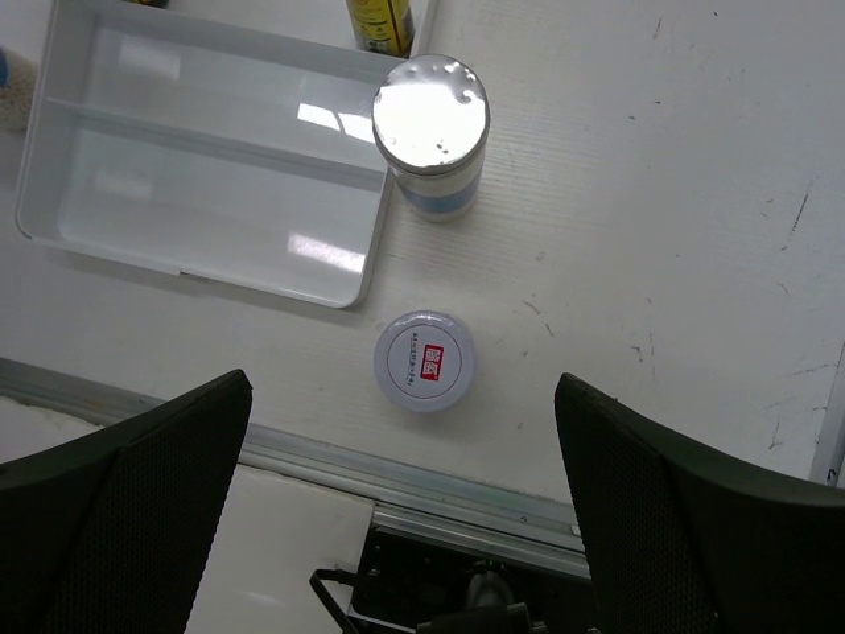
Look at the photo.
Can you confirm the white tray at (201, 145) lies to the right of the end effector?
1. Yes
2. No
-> 2. No
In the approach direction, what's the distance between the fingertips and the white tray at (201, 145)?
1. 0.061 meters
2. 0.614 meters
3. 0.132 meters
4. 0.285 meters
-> 4. 0.285 meters
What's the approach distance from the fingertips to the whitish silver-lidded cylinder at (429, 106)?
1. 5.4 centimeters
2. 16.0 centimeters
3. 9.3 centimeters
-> 2. 16.0 centimeters
